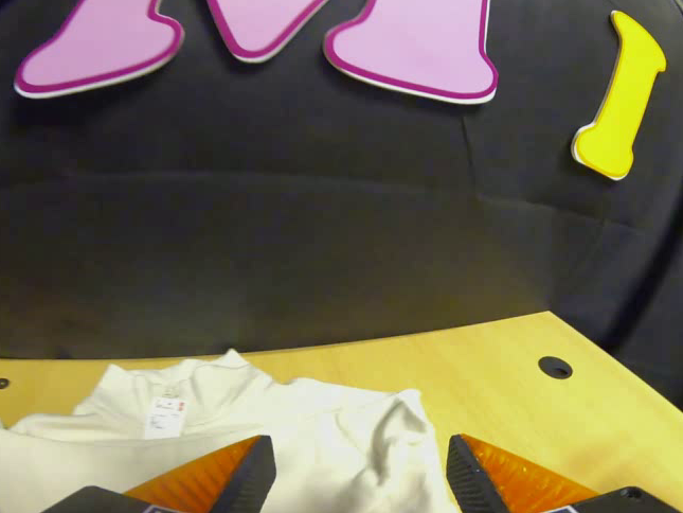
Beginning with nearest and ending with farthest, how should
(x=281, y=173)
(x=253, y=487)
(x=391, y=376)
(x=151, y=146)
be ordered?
1. (x=253, y=487)
2. (x=151, y=146)
3. (x=281, y=173)
4. (x=391, y=376)

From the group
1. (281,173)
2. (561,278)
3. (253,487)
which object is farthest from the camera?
(561,278)

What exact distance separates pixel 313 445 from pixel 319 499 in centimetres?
5.8

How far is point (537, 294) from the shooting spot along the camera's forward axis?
0.43 metres

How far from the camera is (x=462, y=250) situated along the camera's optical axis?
331 mm

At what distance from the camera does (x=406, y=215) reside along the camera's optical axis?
0.28 m

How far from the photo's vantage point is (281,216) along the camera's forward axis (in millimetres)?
255

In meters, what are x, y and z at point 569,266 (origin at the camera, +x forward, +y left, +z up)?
(0.412, -0.329, -0.007)

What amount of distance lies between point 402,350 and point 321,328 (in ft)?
0.37

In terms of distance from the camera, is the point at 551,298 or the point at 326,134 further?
the point at 551,298

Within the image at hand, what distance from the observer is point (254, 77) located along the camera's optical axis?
0.19 metres

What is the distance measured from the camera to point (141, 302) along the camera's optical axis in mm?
270

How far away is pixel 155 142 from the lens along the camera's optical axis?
0.19 meters

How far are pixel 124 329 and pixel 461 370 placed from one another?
382 millimetres

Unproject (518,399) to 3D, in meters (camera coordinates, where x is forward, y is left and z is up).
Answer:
(0.320, -0.205, -0.183)

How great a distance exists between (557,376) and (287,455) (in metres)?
0.36

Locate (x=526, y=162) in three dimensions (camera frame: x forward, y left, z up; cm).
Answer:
(28.3, -17.6, 10.9)

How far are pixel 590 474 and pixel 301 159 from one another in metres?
0.44

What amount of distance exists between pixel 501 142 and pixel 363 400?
30.9 cm

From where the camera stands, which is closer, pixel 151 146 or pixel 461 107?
pixel 151 146

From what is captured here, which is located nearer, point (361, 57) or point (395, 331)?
point (361, 57)

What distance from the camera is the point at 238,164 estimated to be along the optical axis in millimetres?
220

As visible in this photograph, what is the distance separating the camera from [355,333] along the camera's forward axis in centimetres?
38.0
